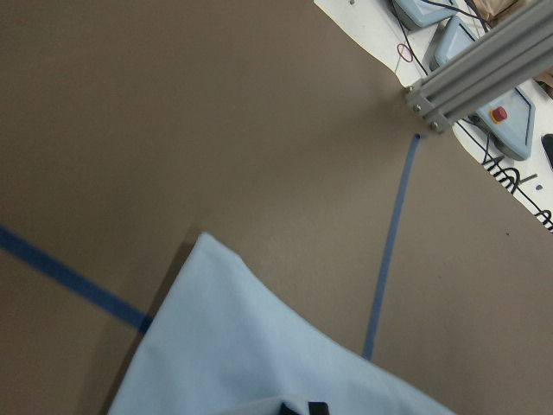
What's the front-to-back distance from the spot at (x=350, y=235) to the spot at (x=303, y=27), relative to the camera (centimeters)?
Answer: 7.7
What's the front-to-back distance from the spot at (x=51, y=22) to the spot at (x=500, y=189), relative to the camera (centimeters)?
Answer: 27.9
Depth reading at the spot at (x=532, y=226) (centimeters)?
Answer: 58.1
From the camera, how far is the spot at (x=405, y=192) (centimeters)?
Answer: 44.6
Estimate how far the spot at (x=500, y=189) lies from the spot at (x=460, y=114) in the physical scene. Use centimeters.
Answer: 15.4
How far is the spot at (x=460, y=114) from where the picture was taken (centimeters)?
Answer: 48.4
